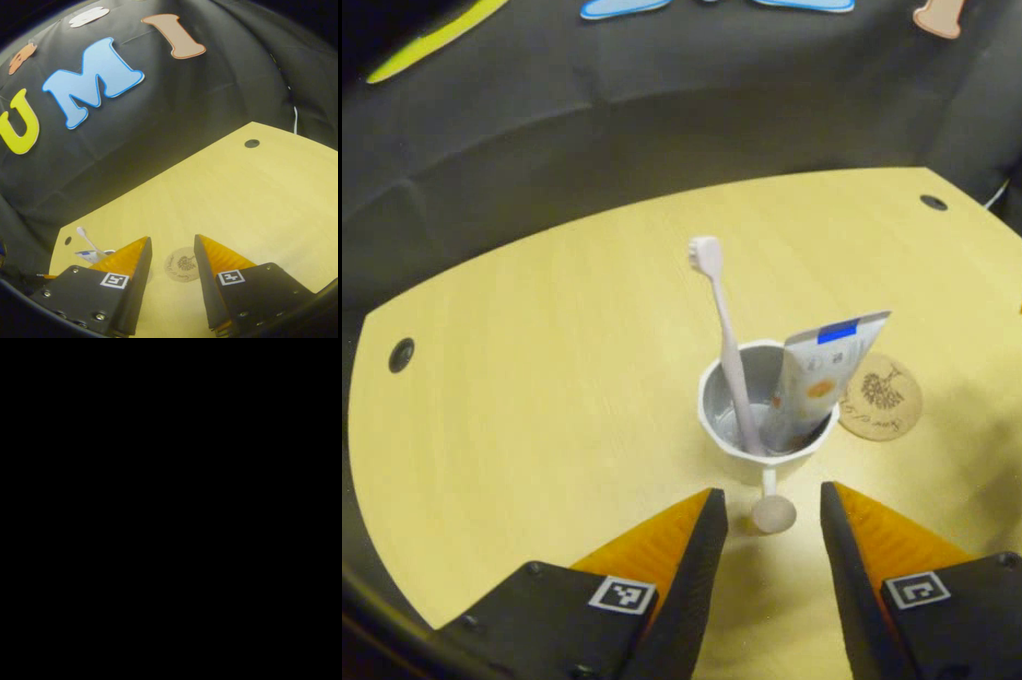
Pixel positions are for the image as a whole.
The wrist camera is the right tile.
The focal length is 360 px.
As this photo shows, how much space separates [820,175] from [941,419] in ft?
1.677

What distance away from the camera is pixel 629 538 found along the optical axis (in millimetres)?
101

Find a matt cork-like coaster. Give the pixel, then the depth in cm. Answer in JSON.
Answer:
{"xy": [881, 412], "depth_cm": 25.7}

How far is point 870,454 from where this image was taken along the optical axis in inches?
9.46

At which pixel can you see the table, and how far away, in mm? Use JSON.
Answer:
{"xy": [550, 379], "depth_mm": 324}

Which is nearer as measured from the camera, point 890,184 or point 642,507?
point 642,507

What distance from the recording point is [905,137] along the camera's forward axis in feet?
1.578

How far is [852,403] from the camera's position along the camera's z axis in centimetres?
26.5

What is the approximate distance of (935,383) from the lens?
0.267m

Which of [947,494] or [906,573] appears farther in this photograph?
[947,494]

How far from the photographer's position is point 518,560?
212 mm

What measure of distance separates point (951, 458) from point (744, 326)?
0.807ft

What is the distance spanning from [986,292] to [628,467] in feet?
1.610

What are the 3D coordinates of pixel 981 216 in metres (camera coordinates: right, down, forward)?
(0.557, -0.286, 0.451)

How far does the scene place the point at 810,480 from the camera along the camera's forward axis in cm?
23.9

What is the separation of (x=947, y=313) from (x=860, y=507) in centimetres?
33.6

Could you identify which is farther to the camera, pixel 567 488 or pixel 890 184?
pixel 890 184

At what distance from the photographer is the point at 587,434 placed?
28.6 centimetres

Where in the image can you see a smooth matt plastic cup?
[764, 439]

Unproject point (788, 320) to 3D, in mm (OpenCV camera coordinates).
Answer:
(106, -23, 338)
